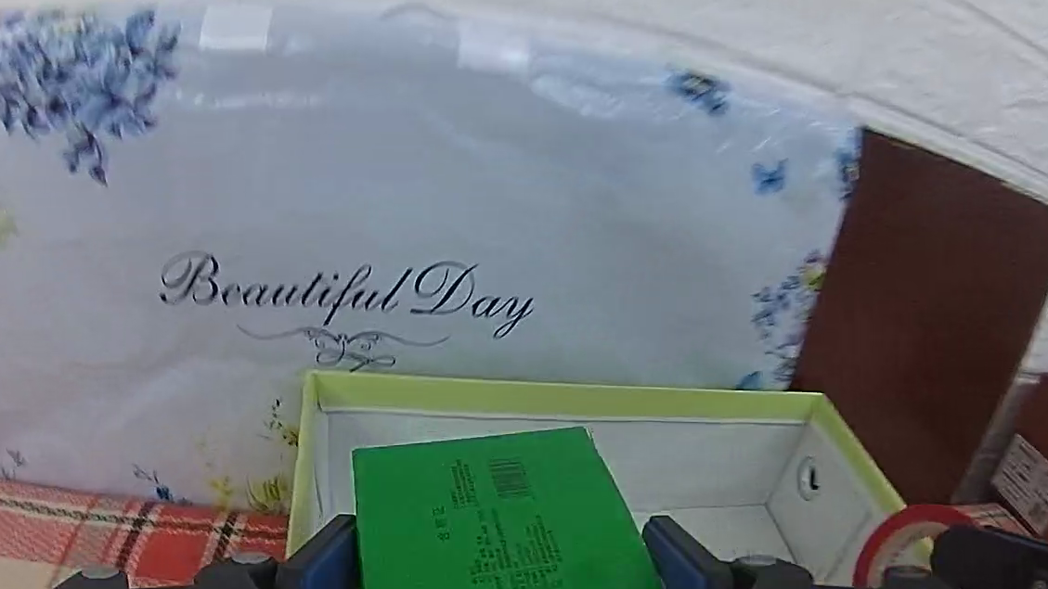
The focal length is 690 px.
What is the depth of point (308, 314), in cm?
30.7
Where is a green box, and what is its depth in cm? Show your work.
Location: (504, 555)
Edges: (362, 571), (642, 543)
Span in the image = sqrt((642 - 362)**2 + (571 - 543)**2) = 281 px
Physical span ~ 5.5 cm
Depth = focal length * physical span / span in the image = 690 * 5.5 / 281 = 13.5 cm
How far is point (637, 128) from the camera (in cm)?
28.4
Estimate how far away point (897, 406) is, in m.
0.39
